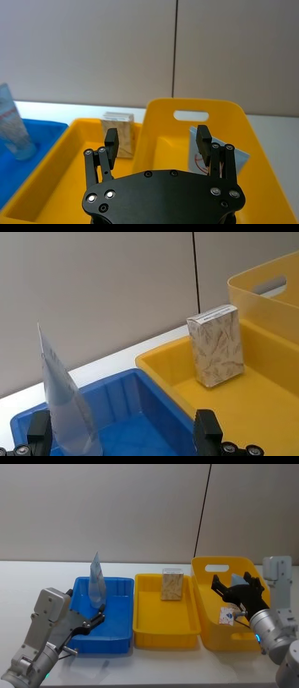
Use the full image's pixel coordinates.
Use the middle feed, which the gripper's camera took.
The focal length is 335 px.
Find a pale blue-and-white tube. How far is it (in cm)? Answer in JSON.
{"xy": [68, 419], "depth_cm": 35.4}
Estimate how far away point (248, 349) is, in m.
0.495
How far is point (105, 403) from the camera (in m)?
0.444
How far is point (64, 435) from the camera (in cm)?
36.8
